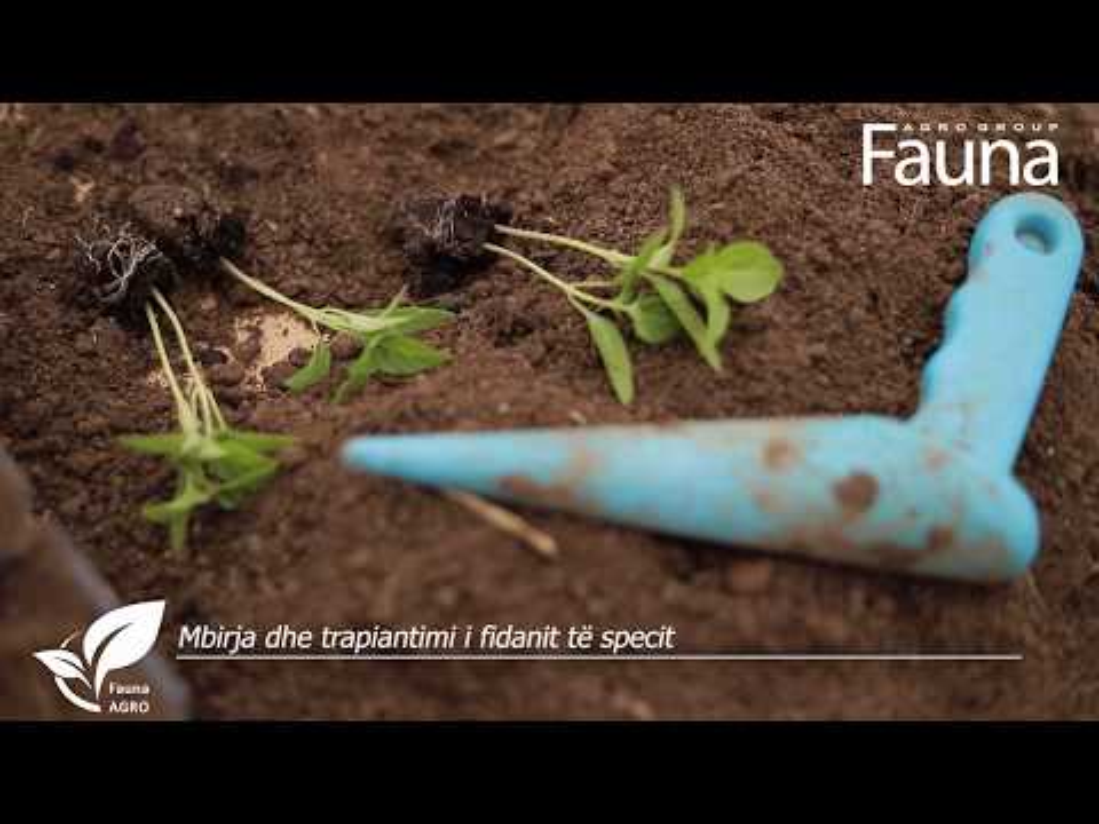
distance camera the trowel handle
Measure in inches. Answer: 25.9
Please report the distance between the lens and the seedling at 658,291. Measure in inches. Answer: 26.2
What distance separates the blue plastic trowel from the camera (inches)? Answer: 24.1
